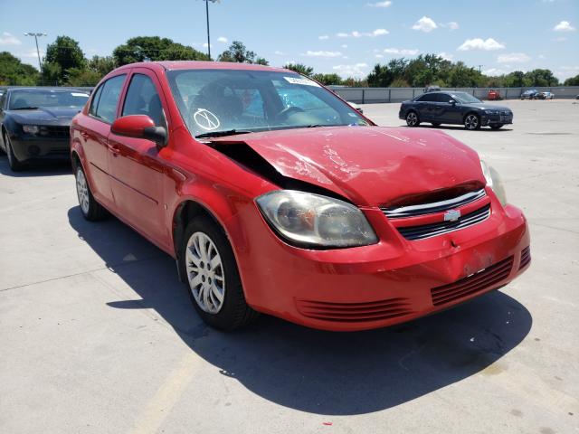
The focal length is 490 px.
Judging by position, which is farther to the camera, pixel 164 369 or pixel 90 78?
pixel 90 78

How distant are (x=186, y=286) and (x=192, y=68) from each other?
5.35ft

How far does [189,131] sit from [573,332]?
8.54 ft

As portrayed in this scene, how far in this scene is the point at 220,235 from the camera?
2648 millimetres

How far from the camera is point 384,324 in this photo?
227cm

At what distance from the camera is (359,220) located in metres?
2.28

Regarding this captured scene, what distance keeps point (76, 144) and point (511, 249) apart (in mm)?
4541

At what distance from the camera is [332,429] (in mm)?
2068

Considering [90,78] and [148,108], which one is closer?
[148,108]

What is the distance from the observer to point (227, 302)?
2.68 metres

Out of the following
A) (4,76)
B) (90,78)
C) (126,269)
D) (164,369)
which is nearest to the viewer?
(164,369)

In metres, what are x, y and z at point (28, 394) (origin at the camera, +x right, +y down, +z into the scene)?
(-1.26, 0.86, 2.35)

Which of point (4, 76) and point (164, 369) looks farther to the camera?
point (4, 76)

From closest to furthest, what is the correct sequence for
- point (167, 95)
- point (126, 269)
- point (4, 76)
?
point (167, 95) → point (126, 269) → point (4, 76)

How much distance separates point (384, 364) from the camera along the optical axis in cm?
254

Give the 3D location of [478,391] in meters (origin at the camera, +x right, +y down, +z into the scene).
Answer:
(0.89, 0.83, 2.29)

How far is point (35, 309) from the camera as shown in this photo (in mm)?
3268

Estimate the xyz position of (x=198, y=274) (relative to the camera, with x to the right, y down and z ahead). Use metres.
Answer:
(-0.55, 0.35, 2.95)

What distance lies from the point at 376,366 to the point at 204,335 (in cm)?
103

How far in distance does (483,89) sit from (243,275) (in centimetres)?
6080

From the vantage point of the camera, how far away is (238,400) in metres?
2.28

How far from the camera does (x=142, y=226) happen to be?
3.75 m

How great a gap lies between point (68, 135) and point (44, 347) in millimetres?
6462
